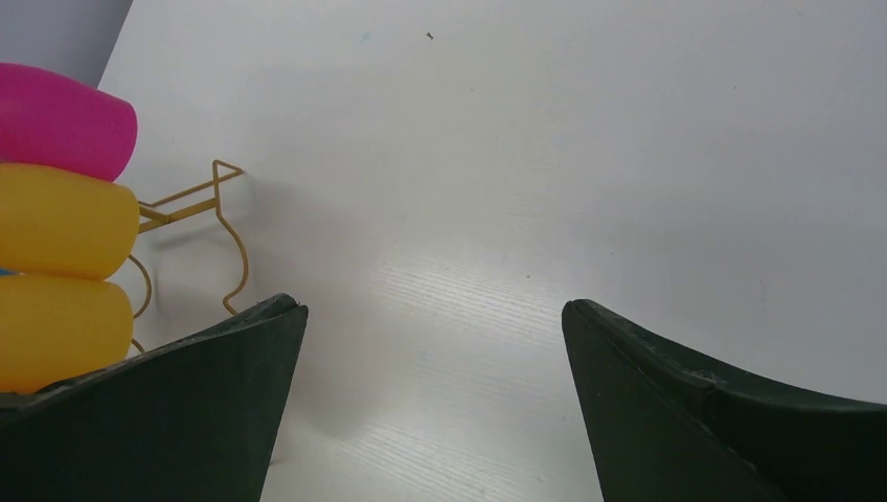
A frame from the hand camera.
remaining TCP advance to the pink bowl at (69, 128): 7.5 inches.
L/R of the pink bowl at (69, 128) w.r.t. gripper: Left.
